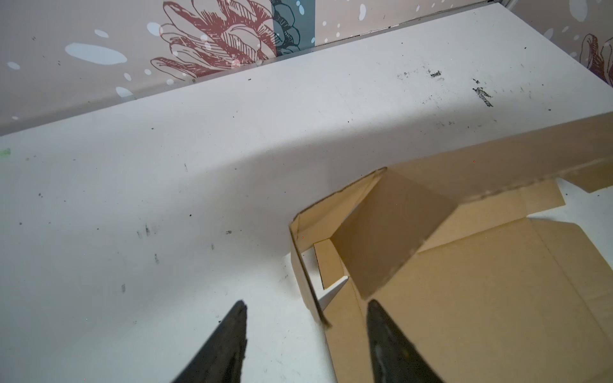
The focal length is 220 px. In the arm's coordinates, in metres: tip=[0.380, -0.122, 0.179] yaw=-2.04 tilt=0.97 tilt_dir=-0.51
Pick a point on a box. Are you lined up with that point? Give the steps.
Box: at (492, 285)
Where the gripper would land, going straight down: (296, 311)
Error right in the image ≈ 0.236 m
Error up in the image ≈ 0.025 m
Image right, in the arm's axes = (cos(yaw), sin(yaw)) = (cos(-2.04), sin(-2.04)) = (-0.452, -0.892)
Image up, in the arm's axes = (-sin(yaw), cos(yaw)) = (0.892, -0.452)
Move = error right × image right + error up × image up = 0.236 × (-0.452, -0.892) + 0.025 × (0.892, -0.452) = (-0.084, -0.222) m
Target = tip + move = (0.380, -0.122) + (-0.084, -0.222) = (0.296, -0.344) m
Length of the move = √((-0.084)² + (-0.222)²) = 0.237 m
Lined up (within 0.02 m)? 0.237 ≥ 0.02, so no
